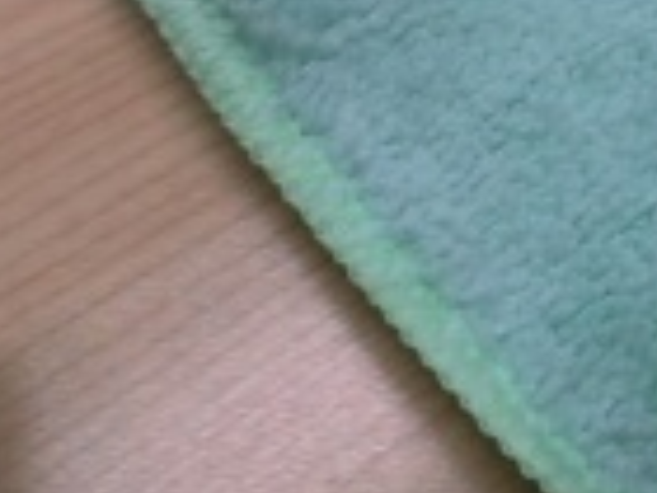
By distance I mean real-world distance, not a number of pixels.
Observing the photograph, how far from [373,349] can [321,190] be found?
0.017m

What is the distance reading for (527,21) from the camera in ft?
0.373

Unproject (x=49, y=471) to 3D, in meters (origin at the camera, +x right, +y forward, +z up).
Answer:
(-0.028, 0.099, -0.022)

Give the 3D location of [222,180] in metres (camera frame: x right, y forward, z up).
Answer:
(-0.012, 0.115, 0.007)

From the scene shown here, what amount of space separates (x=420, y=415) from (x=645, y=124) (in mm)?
38

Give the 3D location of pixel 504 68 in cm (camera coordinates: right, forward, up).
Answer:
(1.8, 10.9, 1.9)

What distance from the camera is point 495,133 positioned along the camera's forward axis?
10.5 cm

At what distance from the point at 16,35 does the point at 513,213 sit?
0.065 meters

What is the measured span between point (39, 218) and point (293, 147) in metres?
0.030

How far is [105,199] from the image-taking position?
0.114 m

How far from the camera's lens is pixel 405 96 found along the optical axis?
4.19 inches

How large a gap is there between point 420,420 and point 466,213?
2.1 cm

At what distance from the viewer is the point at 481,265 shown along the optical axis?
9.7cm

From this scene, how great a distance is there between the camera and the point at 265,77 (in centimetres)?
10.7

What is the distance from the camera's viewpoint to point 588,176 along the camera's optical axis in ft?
0.337

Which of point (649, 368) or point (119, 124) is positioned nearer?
point (649, 368)

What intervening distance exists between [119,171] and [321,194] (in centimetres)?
2.7

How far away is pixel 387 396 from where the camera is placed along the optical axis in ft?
0.344

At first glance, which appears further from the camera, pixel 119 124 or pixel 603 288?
pixel 119 124

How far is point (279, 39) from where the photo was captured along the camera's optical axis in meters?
0.108
